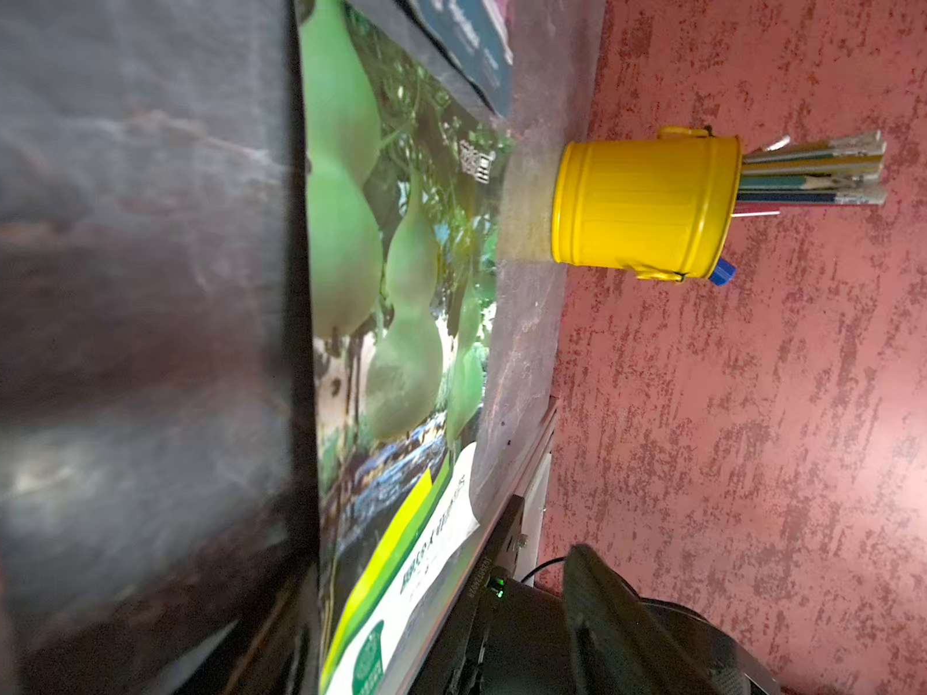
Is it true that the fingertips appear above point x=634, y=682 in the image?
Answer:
Yes.
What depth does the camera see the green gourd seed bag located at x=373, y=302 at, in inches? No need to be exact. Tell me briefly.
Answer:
Its depth is about 4 inches.
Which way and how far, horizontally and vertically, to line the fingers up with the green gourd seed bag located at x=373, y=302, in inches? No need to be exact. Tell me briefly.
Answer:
Just 1 inch left and 2 inches up.
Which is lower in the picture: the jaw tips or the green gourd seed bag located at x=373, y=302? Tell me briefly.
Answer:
The jaw tips are lower in the picture.
